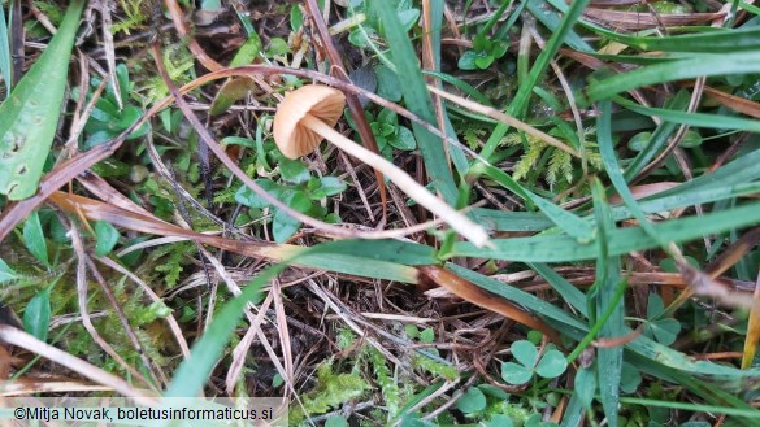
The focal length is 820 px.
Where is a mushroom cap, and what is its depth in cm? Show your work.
Pixel: (298, 110)
Opposite edges: (278, 147), (331, 88)
Span in the image = √((331 - 278)² + (147 - 88)²) = 79 px
Actual span ≈ 1.4 cm
Depth = focal length · actual span / span in the image = 820 · 1.4 / 79 = 14.5 cm
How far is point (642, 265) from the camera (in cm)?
16.0
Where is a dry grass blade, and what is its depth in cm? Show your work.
Pixel: (87, 313)
Opposite edges: (69, 227), (156, 391)
Span in the image = √((156 - 69)² + (391 - 227)²) = 186 px
Actual span ≈ 3.6 cm
Depth = focal length · actual span / span in the image = 820 · 3.6 / 186 = 15.9 cm
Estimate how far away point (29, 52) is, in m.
0.173
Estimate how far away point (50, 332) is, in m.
0.165
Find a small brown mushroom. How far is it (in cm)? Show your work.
Pixel: (317, 126)
Opposite edges: (281, 103), (486, 240)
Span in the image = √((486 - 281)² + (240 - 103)²) = 247 px
Actual span ≈ 4.4 cm
Depth = focal length · actual span / span in the image = 820 · 4.4 / 247 = 14.6 cm
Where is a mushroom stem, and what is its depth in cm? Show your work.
Pixel: (402, 182)
Opposite edges: (304, 116), (487, 242)
Span in the image = √((487 - 304)² + (242 - 116)²) = 222 px
Actual span ≈ 3.8 cm
Depth = focal length · actual span / span in the image = 820 · 3.8 / 222 = 14.0 cm
